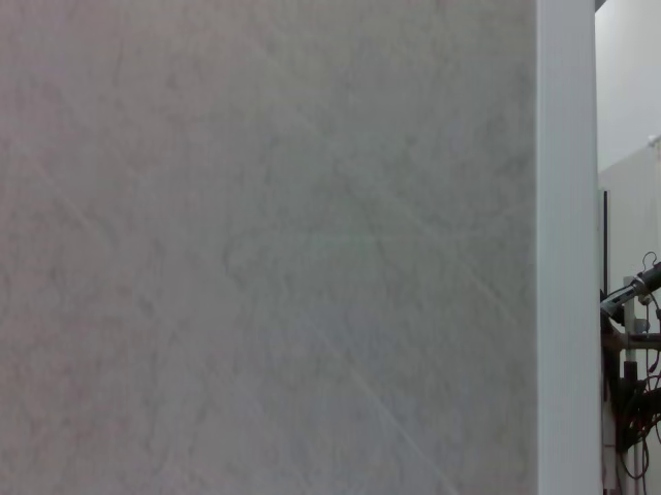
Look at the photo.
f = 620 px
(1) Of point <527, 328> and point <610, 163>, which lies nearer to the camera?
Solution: Point <527, 328>, I think.
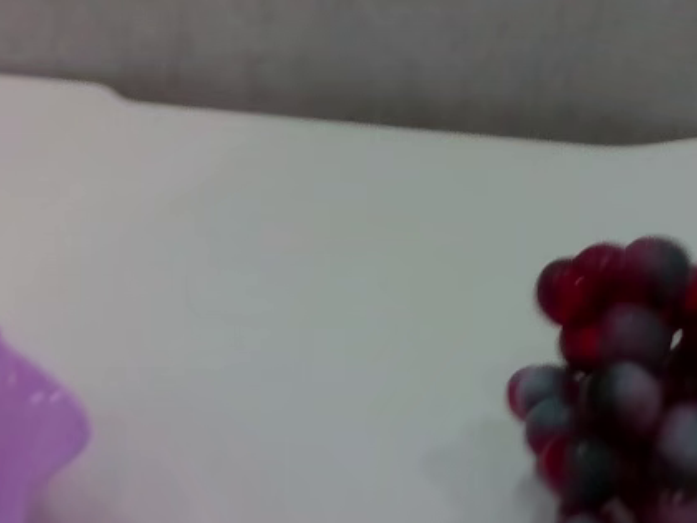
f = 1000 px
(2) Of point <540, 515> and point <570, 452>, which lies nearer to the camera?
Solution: Point <570, 452>, I think.
